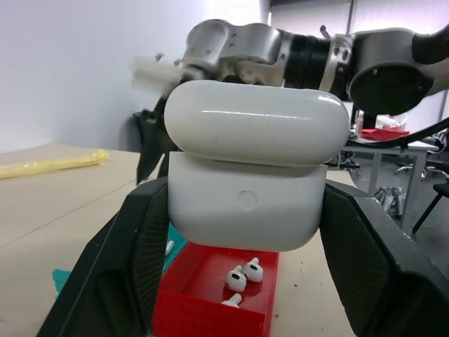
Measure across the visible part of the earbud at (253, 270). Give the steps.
Physical size: about 2.0 cm
Opposite edges: (248, 262), (260, 281)
Apparent size = sqrt((260 - 248)^2 + (281 - 262)^2) = 22 px
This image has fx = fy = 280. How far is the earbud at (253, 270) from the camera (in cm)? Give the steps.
Distance from the camera = focal length * physical size / apparent size = 280 * 2.0 / 22 = 25.5 cm
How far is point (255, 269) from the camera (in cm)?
25.5
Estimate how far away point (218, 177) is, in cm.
8.5
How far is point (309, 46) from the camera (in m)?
0.254
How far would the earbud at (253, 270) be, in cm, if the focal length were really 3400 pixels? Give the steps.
Distance from the camera = focal length * physical size / apparent size = 3400 * 2.0 / 22 = 309.1 cm
